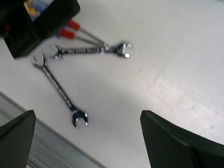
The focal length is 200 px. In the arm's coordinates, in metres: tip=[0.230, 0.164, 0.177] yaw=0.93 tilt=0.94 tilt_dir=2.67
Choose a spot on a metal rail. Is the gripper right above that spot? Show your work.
Metal rail: pixel (1, 112)
Where the gripper would land: (113, 106)
Gap right in the image ~ -0.218 m
Gap up in the image ~ -0.013 m
Image right, in the arm's axes = (cos(yaw), sin(yaw)) = (cos(0.93), sin(0.93)) = (0.598, 0.802)
Image up, in the arm's axes = (-sin(yaw), cos(yaw)) = (-0.802, 0.598)
Move = gap right * image right + gap up * image up = -0.218 * (0.598, 0.802) + (-0.013) * (-0.802, 0.598) = (-0.120, -0.183) m
Goal = tip + move = (0.230, 0.164) + (-0.120, -0.183) = (0.110, -0.019) m
Length of the move = sqrt((-0.120)**2 + (-0.183)**2) = 0.219 m
Lined up (within 0.02 m)? 0.219 >= 0.02, so no
